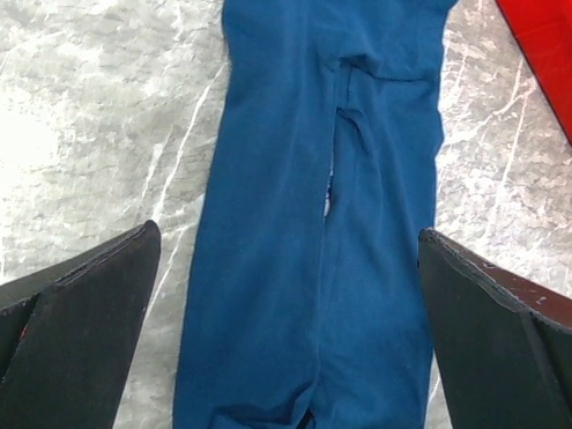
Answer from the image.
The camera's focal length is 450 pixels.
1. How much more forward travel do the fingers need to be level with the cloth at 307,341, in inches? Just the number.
1.3
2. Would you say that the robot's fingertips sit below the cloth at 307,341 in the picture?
no
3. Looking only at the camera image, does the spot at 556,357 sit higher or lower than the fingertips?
lower
